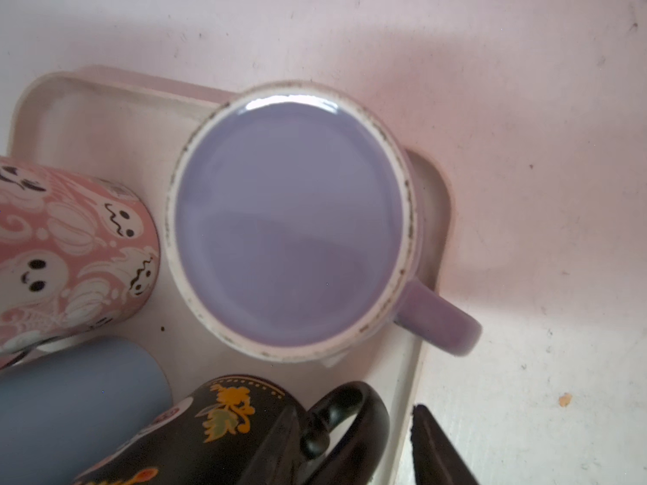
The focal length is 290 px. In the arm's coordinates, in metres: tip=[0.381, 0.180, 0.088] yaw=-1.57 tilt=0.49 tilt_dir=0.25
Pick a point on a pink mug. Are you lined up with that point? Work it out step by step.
Pink mug: pixel (43, 250)
Going straight down, the gripper lands at: (347, 422)
Gap right in the picture ≈ -0.129 m
Gap up in the picture ≈ 0.054 m
Picture right, in the arm's axes = (cos(yaw), sin(yaw)) = (cos(-1.57), sin(-1.57)) = (0.001, -1.000)
Picture up, in the arm's axes = (-sin(yaw), cos(yaw)) = (1.000, 0.001)
Move = gap right × picture right + gap up × picture up = -0.129 × (0.001, -1.000) + 0.054 × (1.000, 0.001) = (0.054, 0.129) m
Target = tip + move = (0.381, 0.180) + (0.054, 0.129) = (0.435, 0.309) m
Distance to move = √(0.054² + 0.129²) = 0.140 m
Lined up (within 0.02 m)? 0.140 ≥ 0.02, so no
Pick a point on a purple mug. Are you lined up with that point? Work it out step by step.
Purple mug: pixel (289, 218)
Going straight down, the gripper lands at: (347, 422)
Gap right in the picture ≈ -0.015 m
Gap up in the picture ≈ 0.060 m
Picture right, in the arm's axes = (cos(yaw), sin(yaw)) = (cos(-1.57), sin(-1.57)) = (0.001, -1.000)
Picture up, in the arm's axes = (-sin(yaw), cos(yaw)) = (1.000, 0.001)
Move = gap right × picture right + gap up × picture up = -0.015 × (0.001, -1.000) + 0.060 × (1.000, 0.001) = (0.060, 0.015) m
Target = tip + move = (0.381, 0.180) + (0.060, 0.015) = (0.441, 0.195) m
Distance to move = √(0.060² + 0.015²) = 0.062 m
Lined up (within 0.02 m)? 0.062 ≥ 0.02, so no
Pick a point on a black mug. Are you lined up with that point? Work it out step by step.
Black mug: pixel (168, 446)
Going straight down, the gripper lands at: (347, 422)
Gap right in the picture ≈ -0.071 m
Gap up in the picture ≈ -0.018 m
Picture right, in the arm's axes = (cos(yaw), sin(yaw)) = (cos(-1.57), sin(-1.57)) = (0.001, -1.000)
Picture up, in the arm's axes = (-sin(yaw), cos(yaw)) = (1.000, 0.001)
Move = gap right × picture right + gap up × picture up = -0.071 × (0.001, -1.000) + (-0.018) × (1.000, 0.001) = (-0.018, 0.071) m
Target = tip + move = (0.381, 0.180) + (-0.018, 0.071) = (0.363, 0.251) m
Distance to move = √((-0.018)² + 0.071²) = 0.073 m
Lined up (within 0.02 m)? 0.073 ≥ 0.02, so no
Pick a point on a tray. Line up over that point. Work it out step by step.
Tray: pixel (88, 129)
Going straight down, the gripper lands at: (347, 422)
Gap right in the picture ≈ -0.173 m
Gap up in the picture ≈ 0.127 m
Picture right, in the arm's axes = (cos(yaw), sin(yaw)) = (cos(-1.57), sin(-1.57)) = (0.001, -1.000)
Picture up, in the arm's axes = (-sin(yaw), cos(yaw)) = (1.000, 0.001)
Move = gap right × picture right + gap up × picture up = -0.173 × (0.001, -1.000) + 0.127 × (1.000, 0.001) = (0.127, 0.173) m
Target = tip + move = (0.381, 0.180) + (0.127, 0.173) = (0.508, 0.353) m
Distance to move = √(0.127² + 0.173²) = 0.215 m
Lined up before the move (within 0.02 m)? 0.215 ≥ 0.02, so no
